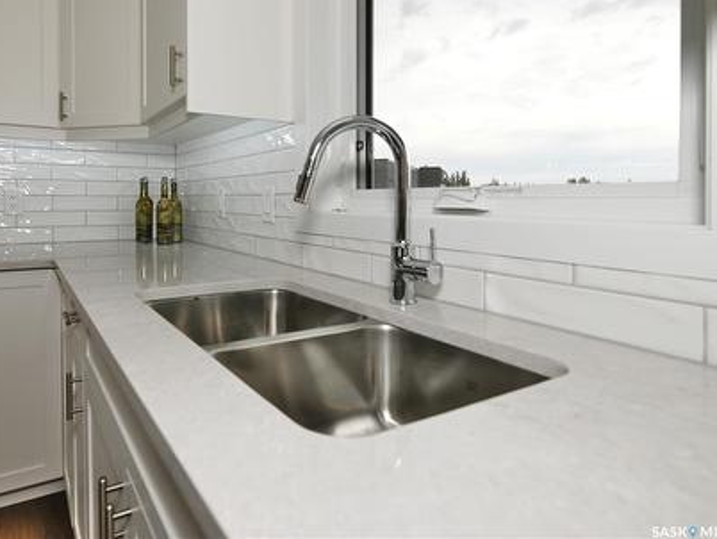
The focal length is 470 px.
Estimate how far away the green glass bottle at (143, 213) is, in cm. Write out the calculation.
Edge pixels: (144, 176), (144, 243)
Actual size: about 32.8 cm
Apparent size = 243 - 176 = 67 px
Depth = focal length * actual size / apparent size = 470 * 32.8 / 67 = 230.1 cm
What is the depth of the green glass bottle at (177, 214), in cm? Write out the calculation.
Edge pixels: (175, 178), (178, 243)
Actual size: about 31.6 cm
Apparent size = sqrt((178 - 175)^2 + (243 - 178)^2) = 65 px
Depth = focal length * actual size / apparent size = 470 * 31.6 / 65 = 228.5 cm
